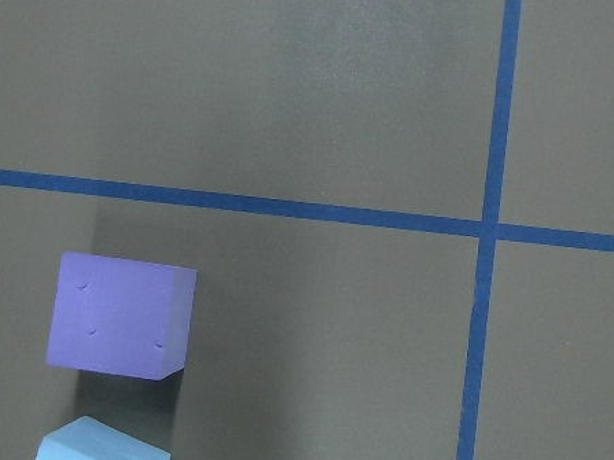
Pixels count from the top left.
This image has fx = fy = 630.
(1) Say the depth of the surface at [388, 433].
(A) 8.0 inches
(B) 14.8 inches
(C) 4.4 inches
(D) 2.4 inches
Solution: B
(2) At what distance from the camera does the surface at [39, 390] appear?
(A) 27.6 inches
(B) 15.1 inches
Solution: B
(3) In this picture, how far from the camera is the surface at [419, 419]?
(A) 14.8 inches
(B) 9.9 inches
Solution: A
